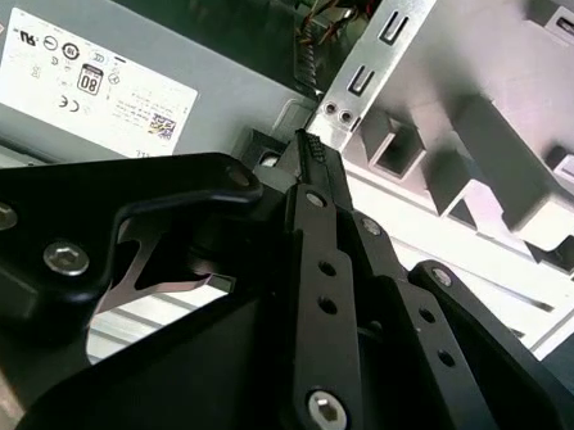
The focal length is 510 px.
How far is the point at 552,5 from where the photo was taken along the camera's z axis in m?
0.313

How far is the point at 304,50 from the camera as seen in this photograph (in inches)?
10.25

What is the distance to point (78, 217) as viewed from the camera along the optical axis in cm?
8.4

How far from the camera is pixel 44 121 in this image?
0.214m

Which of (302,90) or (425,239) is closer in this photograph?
(302,90)

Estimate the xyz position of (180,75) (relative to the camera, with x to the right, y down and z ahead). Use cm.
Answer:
(-4.3, -5.7, 20.3)

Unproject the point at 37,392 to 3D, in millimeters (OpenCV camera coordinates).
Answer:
(-33, 24, 68)

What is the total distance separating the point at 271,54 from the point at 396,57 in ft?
0.225

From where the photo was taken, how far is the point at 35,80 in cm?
20.4

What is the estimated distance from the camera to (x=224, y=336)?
0.264 feet

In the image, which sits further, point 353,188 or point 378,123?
point 353,188

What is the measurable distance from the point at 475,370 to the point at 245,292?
0.049 meters

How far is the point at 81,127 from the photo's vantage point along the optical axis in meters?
0.216

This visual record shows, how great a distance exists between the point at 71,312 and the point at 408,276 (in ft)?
0.258

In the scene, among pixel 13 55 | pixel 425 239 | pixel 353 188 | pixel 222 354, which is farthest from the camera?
pixel 425 239

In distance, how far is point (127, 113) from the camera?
21.2cm

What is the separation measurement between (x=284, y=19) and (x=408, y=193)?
183 millimetres

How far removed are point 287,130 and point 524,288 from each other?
0.352 m

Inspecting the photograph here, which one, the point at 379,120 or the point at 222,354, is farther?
the point at 379,120

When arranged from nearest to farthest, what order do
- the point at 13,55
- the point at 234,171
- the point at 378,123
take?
the point at 234,171, the point at 13,55, the point at 378,123

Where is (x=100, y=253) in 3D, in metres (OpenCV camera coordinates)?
(-0.029, 0.006, 0.080)

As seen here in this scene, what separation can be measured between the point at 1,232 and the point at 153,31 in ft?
0.460

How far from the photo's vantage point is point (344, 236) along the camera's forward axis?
0.127 m
